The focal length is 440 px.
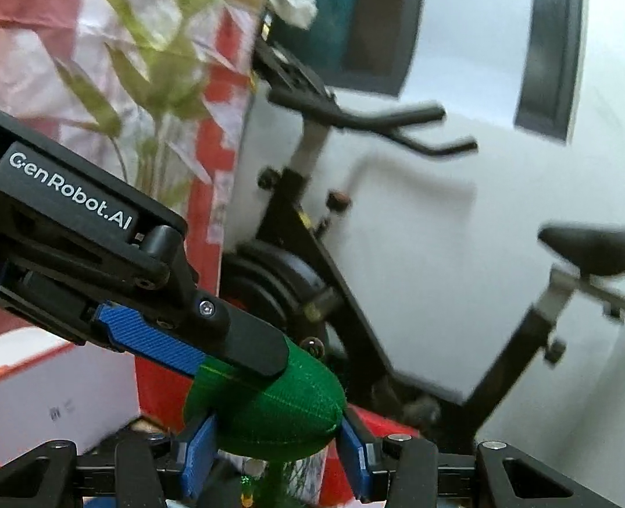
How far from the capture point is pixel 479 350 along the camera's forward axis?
1020 millimetres

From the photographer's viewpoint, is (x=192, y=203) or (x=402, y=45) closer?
(x=192, y=203)

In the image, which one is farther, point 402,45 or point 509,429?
point 402,45

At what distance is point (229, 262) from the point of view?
995 mm

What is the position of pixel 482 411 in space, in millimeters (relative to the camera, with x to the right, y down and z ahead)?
(340, 296, 766)

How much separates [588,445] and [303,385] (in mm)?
946

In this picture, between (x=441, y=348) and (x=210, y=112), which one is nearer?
(x=210, y=112)

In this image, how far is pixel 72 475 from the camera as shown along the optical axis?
0.245 ft

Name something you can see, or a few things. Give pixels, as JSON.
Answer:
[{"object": "beaded tassel", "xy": [248, 496]}]

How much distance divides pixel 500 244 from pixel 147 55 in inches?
33.46

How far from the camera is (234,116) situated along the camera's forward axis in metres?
0.800

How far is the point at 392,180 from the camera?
1.101m

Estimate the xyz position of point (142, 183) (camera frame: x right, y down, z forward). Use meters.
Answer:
(-0.275, -0.121, 0.667)

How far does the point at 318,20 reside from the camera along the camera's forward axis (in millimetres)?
1329

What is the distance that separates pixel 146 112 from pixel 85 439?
19.49 inches

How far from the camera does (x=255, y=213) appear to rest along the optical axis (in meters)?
1.088

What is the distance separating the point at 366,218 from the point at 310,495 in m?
0.862

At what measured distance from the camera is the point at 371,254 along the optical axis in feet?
3.736
